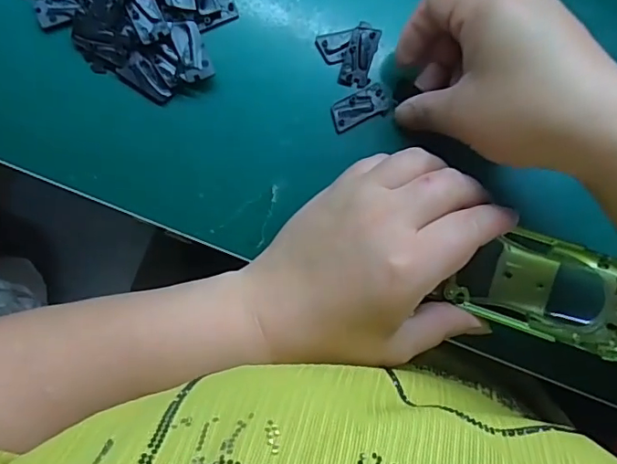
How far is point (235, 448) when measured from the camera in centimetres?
17.1

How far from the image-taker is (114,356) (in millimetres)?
240

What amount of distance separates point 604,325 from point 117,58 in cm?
30.8

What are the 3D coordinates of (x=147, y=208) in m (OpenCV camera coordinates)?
(-0.091, -0.013, 0.294)

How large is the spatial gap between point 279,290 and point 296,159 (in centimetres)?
8.7

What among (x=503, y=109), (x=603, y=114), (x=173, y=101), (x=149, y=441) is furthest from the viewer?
(x=173, y=101)

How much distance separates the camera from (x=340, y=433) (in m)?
0.184

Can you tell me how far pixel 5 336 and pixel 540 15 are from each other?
29.1 cm

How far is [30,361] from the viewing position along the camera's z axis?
24.4 cm

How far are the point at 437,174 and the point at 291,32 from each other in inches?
5.09

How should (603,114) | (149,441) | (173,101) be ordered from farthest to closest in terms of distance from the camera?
(173,101)
(603,114)
(149,441)

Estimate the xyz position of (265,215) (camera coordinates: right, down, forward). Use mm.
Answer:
(-25, -10, 300)

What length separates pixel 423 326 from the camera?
0.264 meters

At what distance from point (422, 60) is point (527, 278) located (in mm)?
139

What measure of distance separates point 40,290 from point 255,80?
714 millimetres

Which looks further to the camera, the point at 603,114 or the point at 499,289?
the point at 499,289

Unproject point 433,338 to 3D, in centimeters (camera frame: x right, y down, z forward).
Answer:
(6.5, 5.5, 26.9)

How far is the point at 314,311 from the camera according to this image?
0.243 metres

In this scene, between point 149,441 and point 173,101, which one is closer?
point 149,441

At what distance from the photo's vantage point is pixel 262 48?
0.305 m

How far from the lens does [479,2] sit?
0.235m

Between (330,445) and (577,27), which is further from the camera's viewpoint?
(577,27)

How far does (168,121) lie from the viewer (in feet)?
0.979
